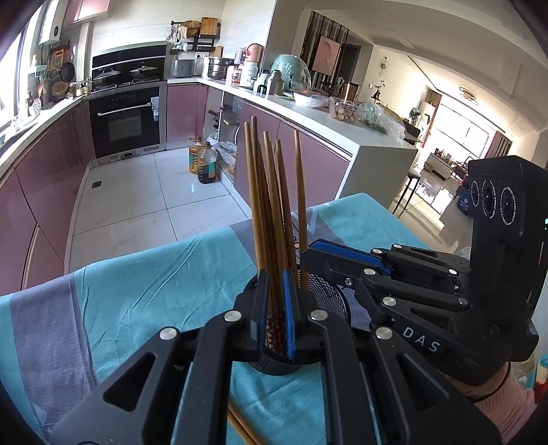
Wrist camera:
**Question:** Where along the depth axis is point (231,277), counting from the camera (m)?
**Answer:** 0.26 m

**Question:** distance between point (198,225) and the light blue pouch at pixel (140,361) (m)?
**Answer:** No light blue pouch in view, so I can't say.

